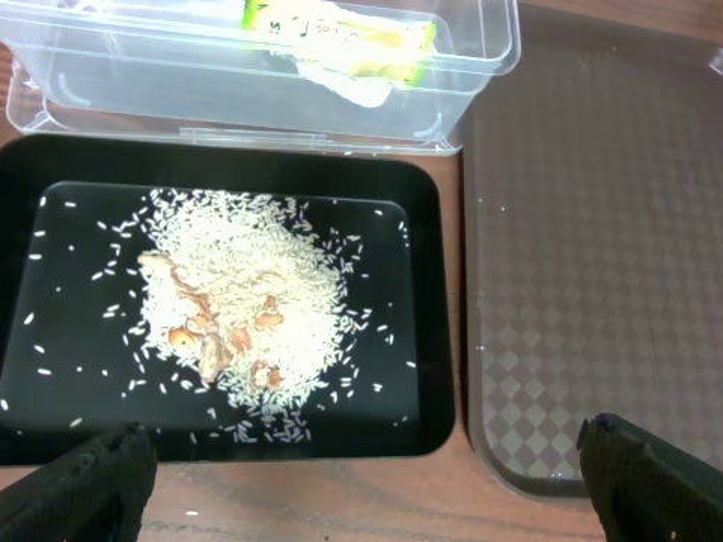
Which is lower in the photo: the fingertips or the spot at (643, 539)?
The spot at (643, 539)
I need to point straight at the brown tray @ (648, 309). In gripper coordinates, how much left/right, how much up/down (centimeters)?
22 right / 11 down
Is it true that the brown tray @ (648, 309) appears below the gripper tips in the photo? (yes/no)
No
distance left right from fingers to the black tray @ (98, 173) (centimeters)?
17 left
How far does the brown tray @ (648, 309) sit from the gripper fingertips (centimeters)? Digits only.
35
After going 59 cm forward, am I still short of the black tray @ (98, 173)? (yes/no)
No
